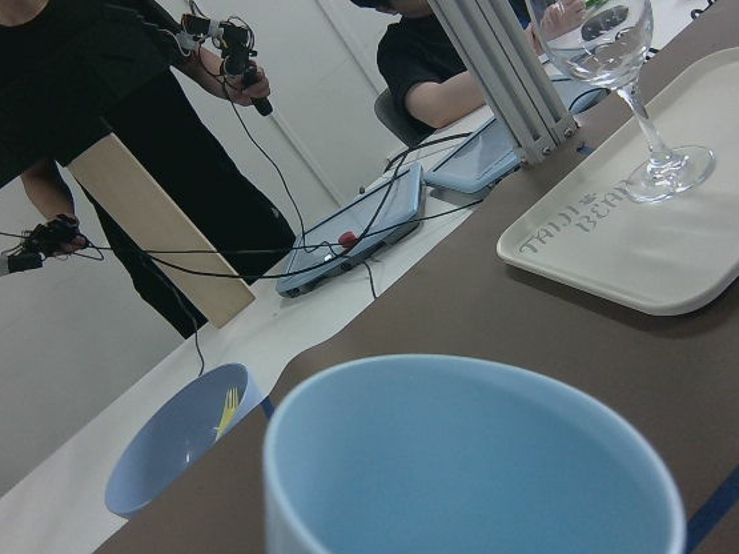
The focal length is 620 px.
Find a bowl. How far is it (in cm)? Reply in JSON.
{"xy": [402, 453], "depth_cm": 17.4}
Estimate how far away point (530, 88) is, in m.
0.629
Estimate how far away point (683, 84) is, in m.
0.594
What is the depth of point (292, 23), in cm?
241.5
